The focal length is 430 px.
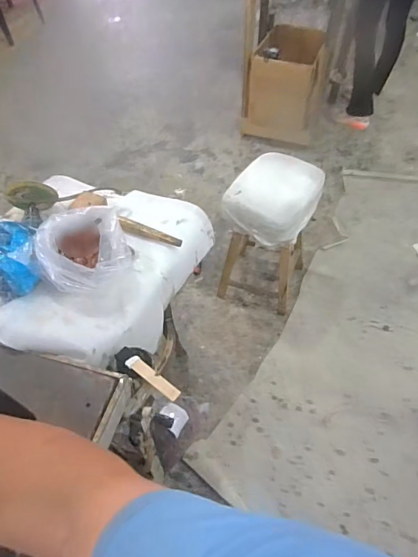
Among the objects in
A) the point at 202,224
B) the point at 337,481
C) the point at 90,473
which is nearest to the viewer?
the point at 90,473

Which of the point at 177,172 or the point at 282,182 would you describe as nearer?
the point at 282,182

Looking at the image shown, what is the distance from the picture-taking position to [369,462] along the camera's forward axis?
1377 millimetres

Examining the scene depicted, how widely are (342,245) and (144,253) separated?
47.69 inches

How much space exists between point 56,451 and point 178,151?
2.293 metres

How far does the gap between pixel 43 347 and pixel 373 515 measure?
1.076 m

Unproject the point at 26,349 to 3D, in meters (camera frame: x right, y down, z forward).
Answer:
(-0.352, 0.136, 0.822)

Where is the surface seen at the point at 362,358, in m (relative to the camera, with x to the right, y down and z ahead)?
(0.557, 0.290, 1.547)

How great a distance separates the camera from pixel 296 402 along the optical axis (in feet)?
4.867

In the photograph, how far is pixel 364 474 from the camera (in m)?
1.343

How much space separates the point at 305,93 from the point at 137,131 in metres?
1.014

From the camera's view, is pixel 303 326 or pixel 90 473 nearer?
pixel 90 473

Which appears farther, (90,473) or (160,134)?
(160,134)

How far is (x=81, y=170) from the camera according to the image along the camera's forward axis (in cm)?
231.3

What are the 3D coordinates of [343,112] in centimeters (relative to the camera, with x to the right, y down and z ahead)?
(79.6, -98.0, 251.6)

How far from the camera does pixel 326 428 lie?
1423 mm

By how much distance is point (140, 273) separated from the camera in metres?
0.963

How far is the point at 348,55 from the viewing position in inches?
96.60

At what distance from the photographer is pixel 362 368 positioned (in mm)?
1527

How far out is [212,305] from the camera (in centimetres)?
180.8

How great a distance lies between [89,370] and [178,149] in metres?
1.888

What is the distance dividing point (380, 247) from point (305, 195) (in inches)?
27.16

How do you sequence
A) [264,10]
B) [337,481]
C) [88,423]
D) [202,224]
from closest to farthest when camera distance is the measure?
[88,423], [202,224], [337,481], [264,10]
